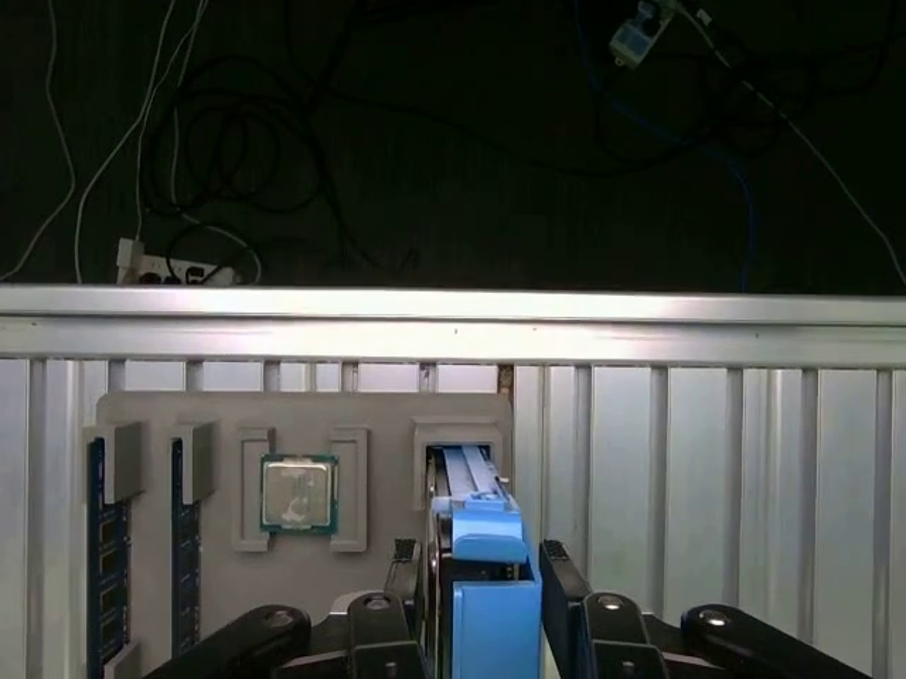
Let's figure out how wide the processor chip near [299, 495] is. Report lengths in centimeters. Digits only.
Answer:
3.6
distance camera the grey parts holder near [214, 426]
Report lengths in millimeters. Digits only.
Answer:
274
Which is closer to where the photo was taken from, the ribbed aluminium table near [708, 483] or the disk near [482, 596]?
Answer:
disk
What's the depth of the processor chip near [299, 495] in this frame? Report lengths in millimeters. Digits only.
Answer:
265
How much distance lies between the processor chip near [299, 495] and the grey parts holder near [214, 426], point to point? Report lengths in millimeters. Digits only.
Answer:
55
